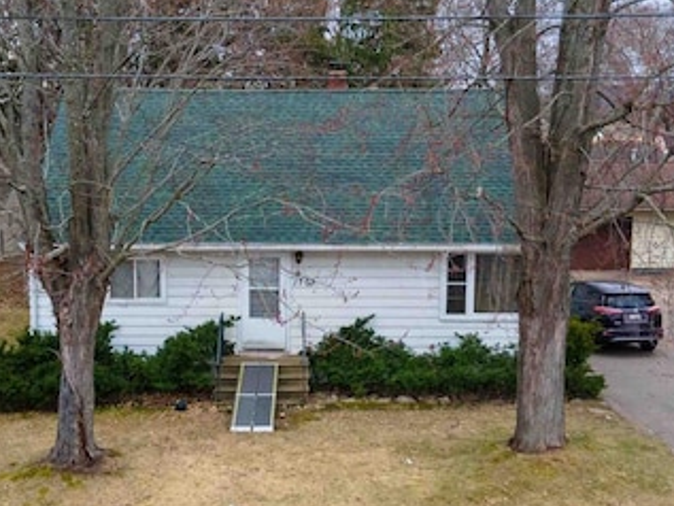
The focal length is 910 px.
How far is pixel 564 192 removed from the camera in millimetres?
11970

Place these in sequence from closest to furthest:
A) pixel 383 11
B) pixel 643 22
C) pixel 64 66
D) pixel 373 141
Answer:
1. pixel 64 66
2. pixel 643 22
3. pixel 373 141
4. pixel 383 11

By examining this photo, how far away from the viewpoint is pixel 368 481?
37.6 ft

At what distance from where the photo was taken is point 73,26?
410 inches

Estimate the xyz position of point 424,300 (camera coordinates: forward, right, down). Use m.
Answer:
(16.77, 1.57, 0.87)

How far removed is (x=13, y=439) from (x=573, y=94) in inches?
367

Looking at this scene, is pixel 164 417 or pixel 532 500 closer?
pixel 532 500

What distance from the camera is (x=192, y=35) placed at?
12.4m

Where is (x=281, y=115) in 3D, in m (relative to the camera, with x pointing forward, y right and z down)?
(18.08, -1.11, -2.73)

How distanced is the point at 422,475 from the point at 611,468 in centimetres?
243

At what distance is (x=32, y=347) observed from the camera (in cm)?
1491

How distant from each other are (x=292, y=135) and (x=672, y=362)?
931 centimetres

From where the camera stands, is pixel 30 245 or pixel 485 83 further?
pixel 485 83

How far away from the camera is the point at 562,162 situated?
11812 millimetres

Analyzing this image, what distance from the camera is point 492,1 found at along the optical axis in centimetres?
1174

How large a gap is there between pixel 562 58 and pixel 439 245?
16.6 ft

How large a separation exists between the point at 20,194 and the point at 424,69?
11.8 metres

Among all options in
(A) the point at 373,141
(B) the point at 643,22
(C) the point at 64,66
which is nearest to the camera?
(C) the point at 64,66

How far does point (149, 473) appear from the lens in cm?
1164

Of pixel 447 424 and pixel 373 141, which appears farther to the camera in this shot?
pixel 373 141

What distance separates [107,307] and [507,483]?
824cm

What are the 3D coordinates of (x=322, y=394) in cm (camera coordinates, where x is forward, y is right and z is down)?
(1605, -28, 248)

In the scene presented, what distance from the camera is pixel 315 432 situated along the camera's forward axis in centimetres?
1381
